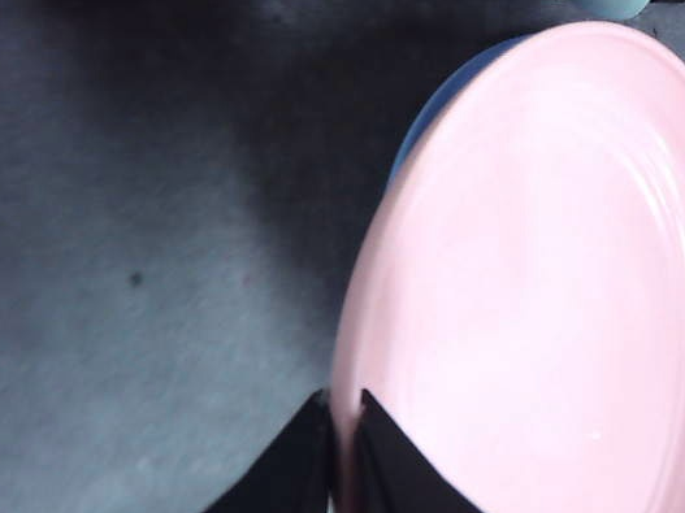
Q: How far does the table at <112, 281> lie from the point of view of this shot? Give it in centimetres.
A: 22.8
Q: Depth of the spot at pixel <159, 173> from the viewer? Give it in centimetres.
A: 23.4
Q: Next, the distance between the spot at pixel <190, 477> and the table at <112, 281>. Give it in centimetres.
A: 8.6
